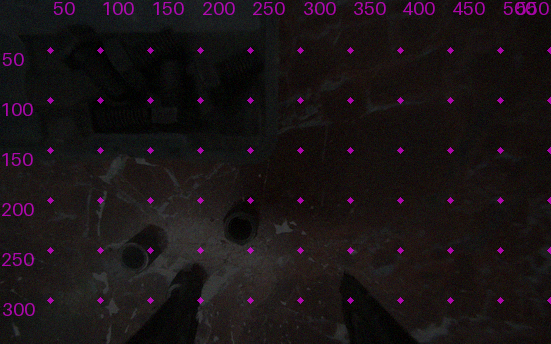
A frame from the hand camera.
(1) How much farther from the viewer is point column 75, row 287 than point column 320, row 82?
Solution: 27 mm
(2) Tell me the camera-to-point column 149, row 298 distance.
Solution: 145 mm
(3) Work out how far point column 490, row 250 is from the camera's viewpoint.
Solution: 133 mm
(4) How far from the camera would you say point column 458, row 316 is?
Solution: 142 mm
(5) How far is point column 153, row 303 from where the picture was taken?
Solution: 146 mm
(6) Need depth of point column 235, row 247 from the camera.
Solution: 137 mm
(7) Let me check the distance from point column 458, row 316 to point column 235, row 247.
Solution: 170 mm
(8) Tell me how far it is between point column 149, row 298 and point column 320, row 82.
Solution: 186 mm
